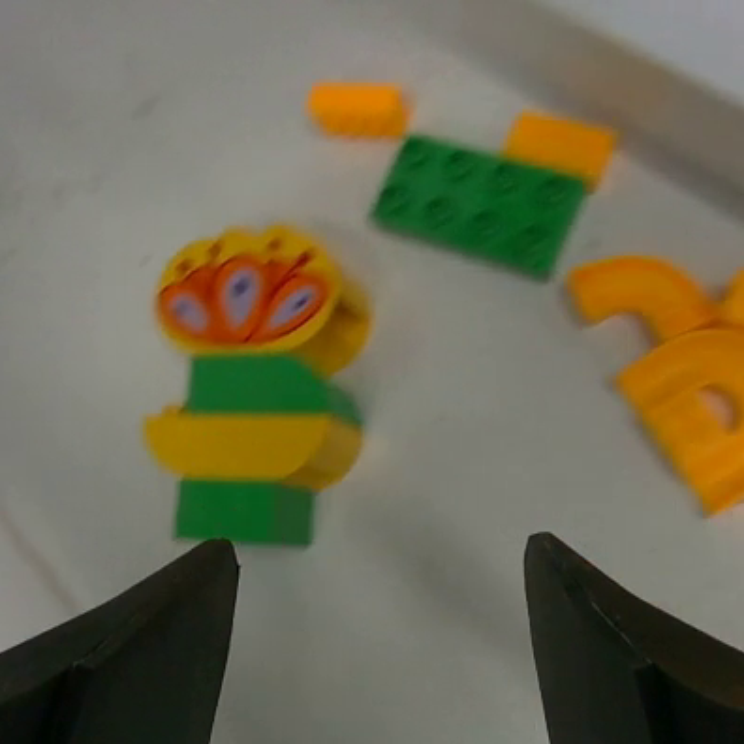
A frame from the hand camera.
the green brick located at (478,203) left-right relation to gripper = right
distance camera to the green brick located at (478,203) (inches) = 9
jaw tip to the small orange brick located at (357,108) distance (inches) = 6
